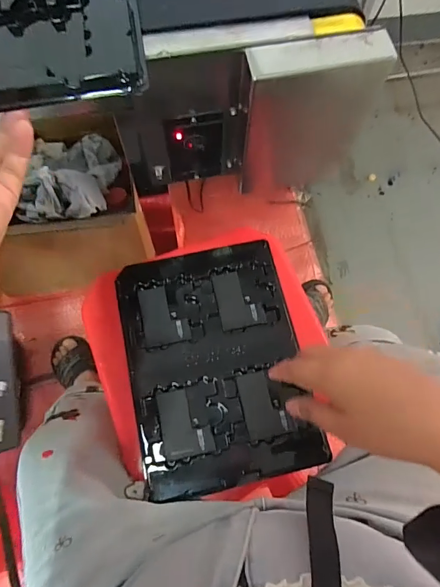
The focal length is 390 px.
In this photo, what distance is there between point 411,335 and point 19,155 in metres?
1.01

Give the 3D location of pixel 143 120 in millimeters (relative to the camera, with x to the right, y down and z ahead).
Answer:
(-74, -167, 378)

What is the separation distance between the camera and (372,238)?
3.869ft

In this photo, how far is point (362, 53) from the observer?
12.93 inches

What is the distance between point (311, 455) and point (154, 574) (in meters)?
0.21

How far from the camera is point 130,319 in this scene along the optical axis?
50.9 cm

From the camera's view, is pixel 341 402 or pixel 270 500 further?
pixel 270 500

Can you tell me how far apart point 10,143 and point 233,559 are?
0.34 meters

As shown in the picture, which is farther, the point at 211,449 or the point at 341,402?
the point at 211,449

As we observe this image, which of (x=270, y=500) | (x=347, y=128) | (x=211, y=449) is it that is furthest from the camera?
(x=347, y=128)

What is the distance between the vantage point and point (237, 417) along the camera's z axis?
472mm

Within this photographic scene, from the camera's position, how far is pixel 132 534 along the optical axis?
0.40 meters

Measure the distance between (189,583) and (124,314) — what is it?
310 mm

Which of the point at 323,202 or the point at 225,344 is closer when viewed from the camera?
the point at 225,344

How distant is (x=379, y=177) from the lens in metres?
1.22

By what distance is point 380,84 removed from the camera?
1247 mm

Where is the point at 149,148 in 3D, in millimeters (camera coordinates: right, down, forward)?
(-76, -156, 422)

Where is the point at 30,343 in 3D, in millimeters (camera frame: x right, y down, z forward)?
(-482, 126, 998)

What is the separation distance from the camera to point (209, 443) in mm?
461

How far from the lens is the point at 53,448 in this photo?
515mm

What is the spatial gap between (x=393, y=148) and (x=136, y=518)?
1.25 m

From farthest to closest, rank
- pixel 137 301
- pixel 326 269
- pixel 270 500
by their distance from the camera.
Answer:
pixel 326 269 > pixel 137 301 > pixel 270 500

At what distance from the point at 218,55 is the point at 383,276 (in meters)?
0.93
